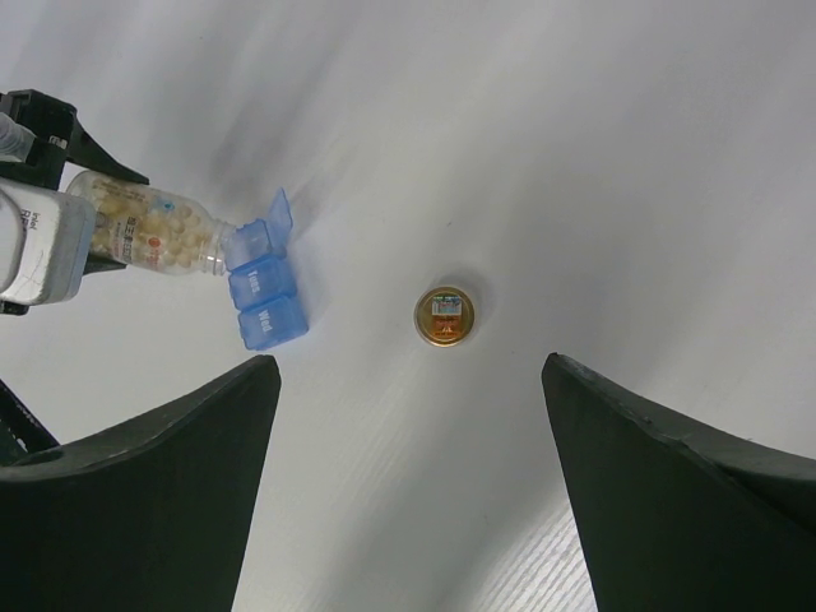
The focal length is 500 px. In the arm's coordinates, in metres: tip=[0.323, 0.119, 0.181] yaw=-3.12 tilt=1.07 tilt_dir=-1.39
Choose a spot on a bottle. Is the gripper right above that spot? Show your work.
Bottle: at (157, 230)
Spot straight below the gripper: (487, 378)
Offset right in the image ~ -0.184 m
Offset up in the image ~ 0.088 m
Image right, in the arm's axes = (cos(yaw), sin(yaw)) = (cos(-3.12), sin(-3.12)) = (-1.000, -0.022)
Image up, in the arm's axes = (-sin(yaw), cos(yaw)) = (0.022, -1.000)
Move = offset right * image right + offset up * image up = -0.184 * (-1.000, -0.022) + 0.088 * (0.022, -1.000) = (0.186, -0.084) m
Target = tip + move = (0.323, 0.119) + (0.186, -0.084) = (0.509, 0.035) m
Distance to move = sqrt(0.186**2 + (-0.084)**2) = 0.204 m
Lined up (within 0.02 m)? 0.204 >= 0.02, so no
